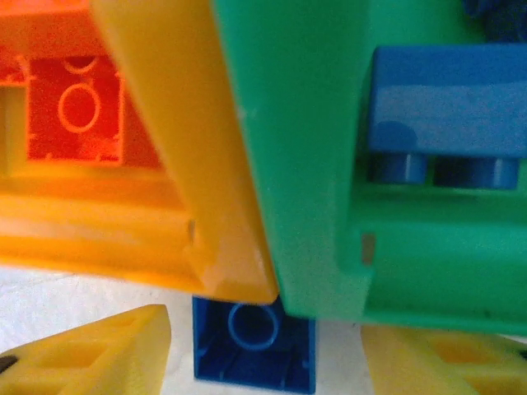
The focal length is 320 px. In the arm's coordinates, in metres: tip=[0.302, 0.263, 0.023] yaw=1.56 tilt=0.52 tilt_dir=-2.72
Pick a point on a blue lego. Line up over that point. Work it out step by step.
Blue lego: pixel (248, 345)
Where the gripper would land: (264, 320)
Error right in the image ≈ -0.002 m
Error up in the image ≈ -0.002 m
Image right, in the arm's axes = (cos(yaw), sin(yaw)) = (cos(1.56), sin(1.56)) = (0.011, 1.000)
Image up, in the arm's axes = (-sin(yaw), cos(yaw)) = (-1.000, 0.011)
Move = error right × image right + error up × image up = -0.002 × (0.011, 1.000) + (-0.002) × (-1.000, 0.011) = (0.002, -0.002) m
Goal = tip + move = (0.302, 0.263) + (0.002, -0.002) = (0.304, 0.261) m
Distance to move = √(0.002² + (-0.002)²) = 0.003 m
Lined up before the move (within 0.02 m)? 0.003 < 0.02, so yes
